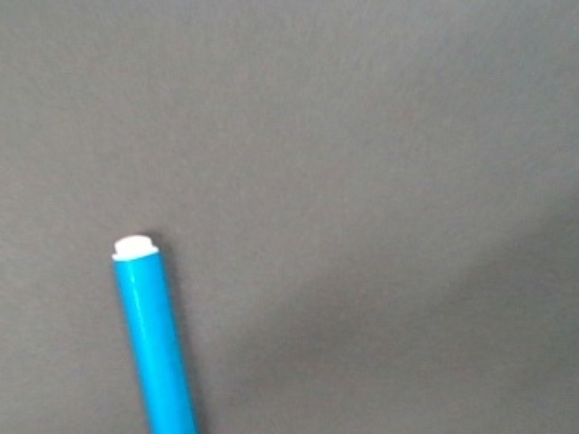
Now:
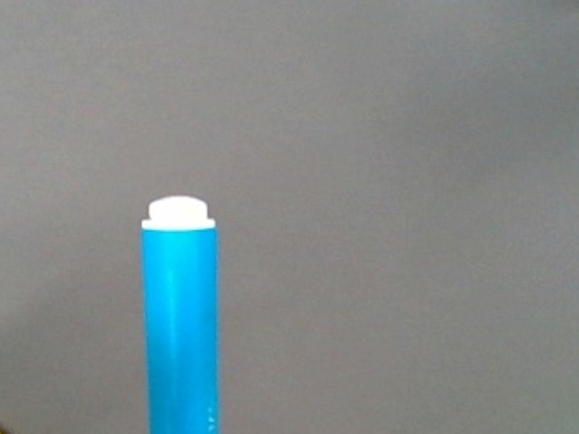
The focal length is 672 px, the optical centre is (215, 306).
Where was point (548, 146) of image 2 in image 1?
out of view
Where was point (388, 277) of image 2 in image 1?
out of view
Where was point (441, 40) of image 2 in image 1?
out of view
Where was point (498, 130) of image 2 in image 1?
out of view
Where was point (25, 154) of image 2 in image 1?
[270, 228]
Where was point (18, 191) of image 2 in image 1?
[258, 291]
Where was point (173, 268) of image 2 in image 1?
moved
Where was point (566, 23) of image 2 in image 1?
out of view
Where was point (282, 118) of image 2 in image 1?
out of view
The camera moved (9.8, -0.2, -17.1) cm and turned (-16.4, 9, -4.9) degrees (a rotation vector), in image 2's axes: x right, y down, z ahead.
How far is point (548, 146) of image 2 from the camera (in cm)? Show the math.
Same point in image 1: out of view, so can't triangulate
Depth ≈ 40.9 cm
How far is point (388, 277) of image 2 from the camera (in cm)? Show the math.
Same point in image 1: out of view, so can't triangulate
Depth ≈ 43.8 cm
